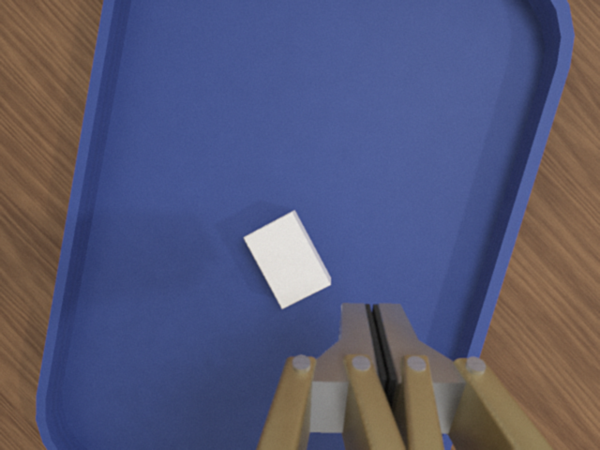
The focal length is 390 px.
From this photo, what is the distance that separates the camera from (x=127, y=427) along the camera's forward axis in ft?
0.685

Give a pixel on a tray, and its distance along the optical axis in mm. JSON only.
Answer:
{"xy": [261, 140], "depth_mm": 187}

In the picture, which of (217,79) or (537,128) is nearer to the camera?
(537,128)

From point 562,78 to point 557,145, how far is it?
31 mm

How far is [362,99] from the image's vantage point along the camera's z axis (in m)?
0.181

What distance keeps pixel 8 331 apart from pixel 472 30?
0.911ft

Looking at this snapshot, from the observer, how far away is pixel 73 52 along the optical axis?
19.5 centimetres

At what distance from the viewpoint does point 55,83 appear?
19.7 centimetres

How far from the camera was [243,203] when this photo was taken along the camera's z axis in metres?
0.191

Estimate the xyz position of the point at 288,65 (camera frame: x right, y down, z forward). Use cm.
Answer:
(-0.5, -7.4, 18.3)

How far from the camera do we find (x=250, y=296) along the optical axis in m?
0.196

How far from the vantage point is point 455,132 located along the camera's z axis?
179 mm

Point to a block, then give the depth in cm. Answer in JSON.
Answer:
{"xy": [288, 260], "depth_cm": 17.8}

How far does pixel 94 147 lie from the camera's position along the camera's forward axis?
18.6 cm

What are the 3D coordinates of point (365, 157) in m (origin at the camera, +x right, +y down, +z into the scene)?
(0.030, -0.031, 0.184)

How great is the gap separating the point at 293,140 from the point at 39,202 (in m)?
0.136

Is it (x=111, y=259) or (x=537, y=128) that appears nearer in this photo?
(x=537, y=128)

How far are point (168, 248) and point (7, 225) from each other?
0.090 metres
